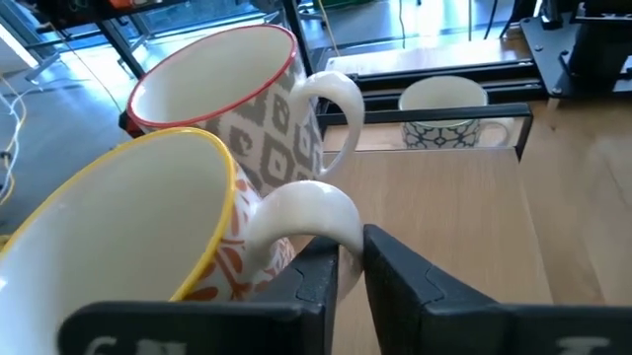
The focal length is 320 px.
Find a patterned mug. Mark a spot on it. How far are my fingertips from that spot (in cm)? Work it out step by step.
Where the fingertips would meet: pixel (348, 236), depth ≈ 11.0 cm
Patterned mug: pixel (229, 88), depth ≈ 15.9 cm
Ahead = object depth − fingertip depth = 15.9 − 11.0 = 4.9 cm
Right of the fingertips ≈ -5.5 cm
Down from the fingertips ≈ -6.5 cm
Total distance = √(ahead² + right² + down²) = √(4.9² + (-5.5)² + (-6.5)²) = 9.8 cm
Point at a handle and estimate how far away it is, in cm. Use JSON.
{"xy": [330, 85], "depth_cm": 14.3}
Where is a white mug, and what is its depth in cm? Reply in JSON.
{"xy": [446, 92], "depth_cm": 32.9}
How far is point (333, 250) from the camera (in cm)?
8.3
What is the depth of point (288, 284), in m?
0.065
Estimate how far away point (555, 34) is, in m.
0.478
